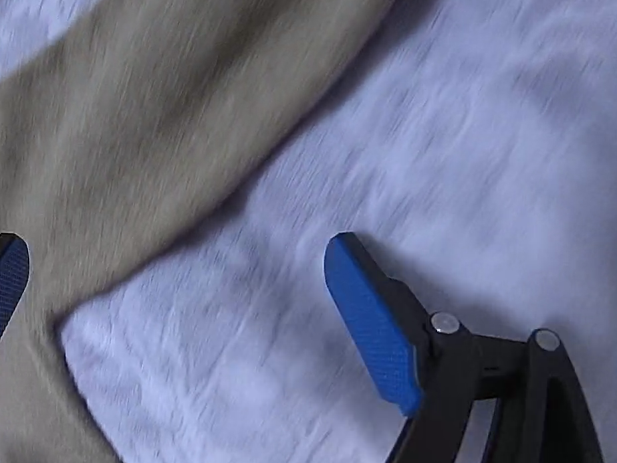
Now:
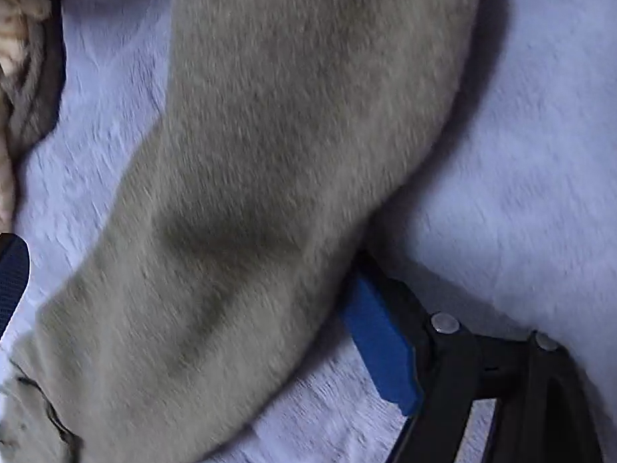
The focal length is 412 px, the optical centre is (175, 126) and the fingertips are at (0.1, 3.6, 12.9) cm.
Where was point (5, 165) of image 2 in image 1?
out of view
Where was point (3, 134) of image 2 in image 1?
out of view
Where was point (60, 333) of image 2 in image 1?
[14, 112]
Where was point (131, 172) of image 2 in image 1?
out of view
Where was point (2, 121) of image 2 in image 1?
out of view
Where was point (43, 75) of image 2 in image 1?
out of view
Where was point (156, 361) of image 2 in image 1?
[145, 113]
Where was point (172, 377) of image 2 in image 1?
[159, 134]
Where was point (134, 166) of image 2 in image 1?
out of view
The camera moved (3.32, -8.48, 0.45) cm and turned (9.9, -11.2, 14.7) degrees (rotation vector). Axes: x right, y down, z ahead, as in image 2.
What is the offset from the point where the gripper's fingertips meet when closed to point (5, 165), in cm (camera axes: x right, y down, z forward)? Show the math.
Match in image 1: out of view, so can't triangulate
Estimated depth ≈ 28.4 cm
Right of the camera ≈ -12.5 cm
Down from the camera ≈ 2.9 cm
Offset = (right, down, depth) - fingertips = (-12.5, 2.9, 28.4) - (0.1, 3.6, 12.9) = (-12.6, -0.7, 15.5) cm
Between the fingers? no
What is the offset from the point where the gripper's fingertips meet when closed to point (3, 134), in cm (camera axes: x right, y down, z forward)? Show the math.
Match in image 1: out of view, so can't triangulate
Estimated depth ≈ 28.0 cm
Right of the camera ≈ -12.5 cm
Down from the camera ≈ 0.6 cm
Offset = (right, down, depth) - fingertips = (-12.5, 0.6, 28.0) - (0.1, 3.6, 12.9) = (-12.6, -3.0, 15.1) cm
Between the fingers? no
